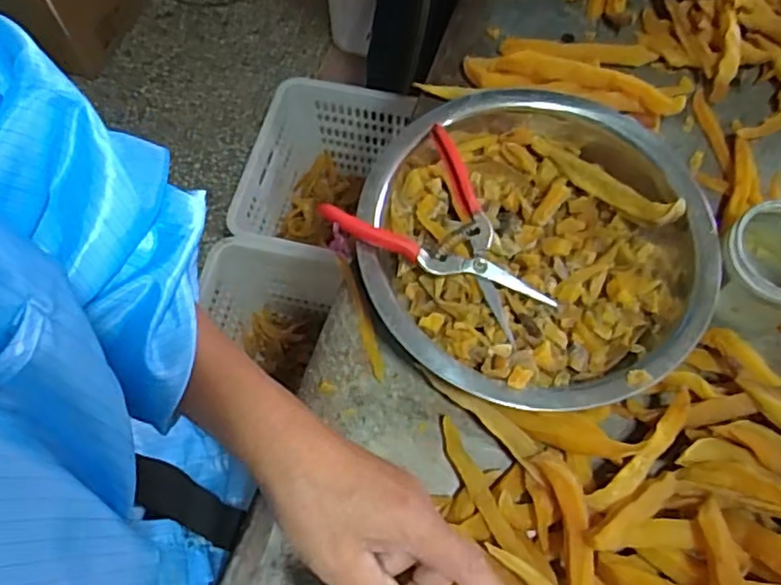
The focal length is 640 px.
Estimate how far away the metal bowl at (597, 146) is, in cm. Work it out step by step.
Edge pixels: (356, 250), (720, 250)
True span parallel to the image plane ≈ 29.9 cm
Apparent span = 720 − 356 = 364 px
Distance from the camera = focal length × true span ÷ apparent span = 640 × 29.9 ÷ 364 = 52.6 cm
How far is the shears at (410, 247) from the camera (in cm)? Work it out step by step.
Edge pixels: (433, 127), (555, 307)
True span parallel to the image plane ≈ 16.7 cm
Apparent span = √((555 − 433)² + (307 − 127)²) = 217 px
Distance from the camera = focal length × true span ÷ apparent span = 640 × 16.7 ÷ 217 = 49.3 cm
